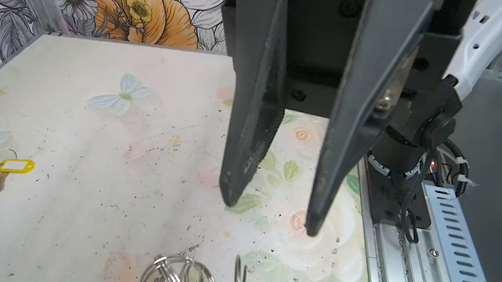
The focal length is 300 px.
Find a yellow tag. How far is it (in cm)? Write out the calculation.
Position in the image: (13, 166)
Opposite edges: (0, 165), (34, 166)
Size in pixels = sqrt((34 - 0)**2 + (166 - 165)**2) = 34 px
Physical size ~ 5.1 cm
Depth = focal length * physical size / size in pixels = 300 * 5.1 / 34 = 45.0 cm
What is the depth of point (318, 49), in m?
0.133
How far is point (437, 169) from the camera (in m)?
0.451
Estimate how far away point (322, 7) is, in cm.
11.8
